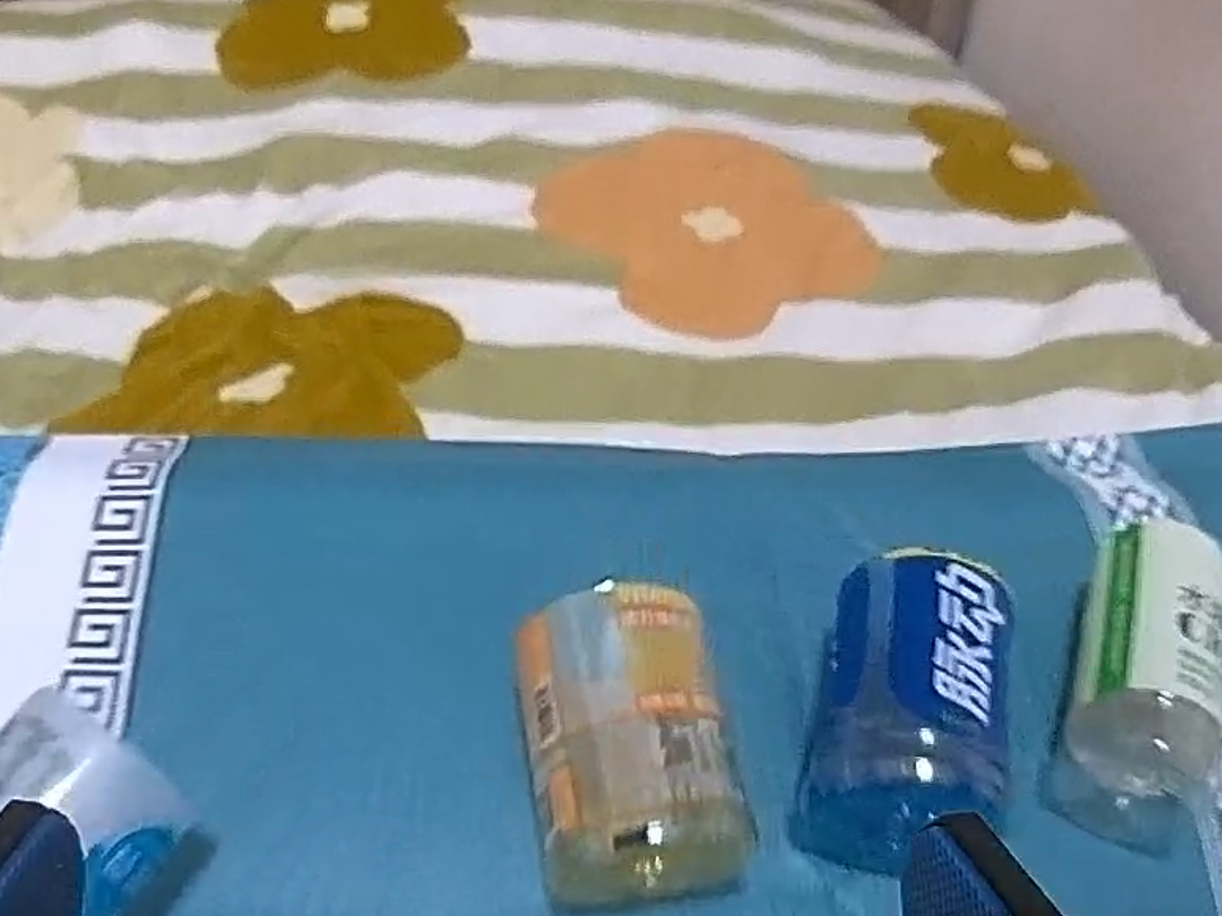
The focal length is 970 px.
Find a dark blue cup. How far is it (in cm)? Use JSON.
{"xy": [905, 729], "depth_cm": 25.0}
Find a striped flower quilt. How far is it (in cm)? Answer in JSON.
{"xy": [346, 199], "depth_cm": 76.4}
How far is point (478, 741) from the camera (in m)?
0.306
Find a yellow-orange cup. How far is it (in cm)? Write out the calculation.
Pixel: (633, 746)
Edge pixels: (526, 756), (726, 727)
Size in the image = √((726 − 526)² + (756 − 727)²) = 202 px
True size ≈ 5.6 cm
Distance = focal length × true size ÷ size in the image = 970 × 5.6 ÷ 202 = 26.9 cm
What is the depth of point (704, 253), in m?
0.751
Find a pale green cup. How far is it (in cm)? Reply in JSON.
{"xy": [1145, 673], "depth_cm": 26.9}
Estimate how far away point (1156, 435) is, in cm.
42.8
